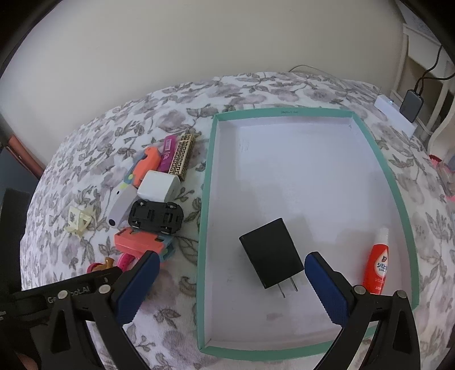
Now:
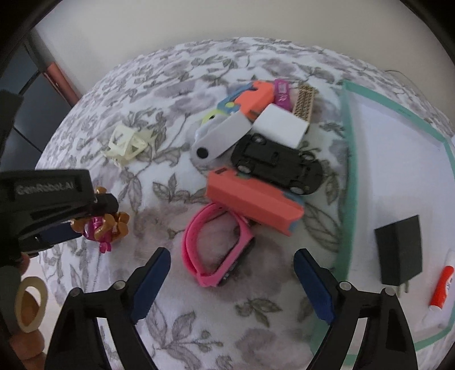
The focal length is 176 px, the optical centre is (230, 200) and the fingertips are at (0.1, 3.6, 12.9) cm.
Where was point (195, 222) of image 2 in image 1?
[120, 266]
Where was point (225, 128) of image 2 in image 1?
[119, 202]
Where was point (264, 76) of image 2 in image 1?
[159, 136]
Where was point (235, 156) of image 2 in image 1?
[129, 219]
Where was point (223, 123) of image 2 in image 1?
[116, 201]
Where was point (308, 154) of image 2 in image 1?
[172, 203]
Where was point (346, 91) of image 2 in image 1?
[217, 124]
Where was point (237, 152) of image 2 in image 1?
[130, 217]
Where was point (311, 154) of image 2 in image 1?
[174, 203]
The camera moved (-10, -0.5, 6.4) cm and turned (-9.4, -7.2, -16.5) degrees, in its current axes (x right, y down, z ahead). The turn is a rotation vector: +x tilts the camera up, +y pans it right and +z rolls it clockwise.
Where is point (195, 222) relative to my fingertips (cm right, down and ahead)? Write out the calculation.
In image 1: (120, 266)
Lens distortion: too large to triangulate
Depth ~ 13.4 cm
Right of the camera = (x - centre x) * depth / focal length = (195 - 230) * 13.4 / 176 = -2.7 cm
Down from the camera = (y - centre y) * depth / focal length = (222 - 200) * 13.4 / 176 = 1.7 cm
Offset = (right, down, depth) - fingertips = (-2.7, 1.7, 13.4) - (0.1, 3.6, 12.9) = (-2.8, -1.9, 0.5) cm
Would closing now pinch that exact spot? maybe
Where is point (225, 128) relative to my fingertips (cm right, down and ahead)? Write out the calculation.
In image 1: (119, 202)
Lens distortion: too large to triangulate
Depth ~ 12.8 cm
Right of the camera ~ -0.4 cm
Down from the camera ~ -5.6 cm
Offset = (right, down, depth) - fingertips = (-0.4, -5.6, 12.8) - (0.1, 3.6, 12.9) = (-0.5, -9.2, -0.1) cm
Would closing now pinch that exact spot? no
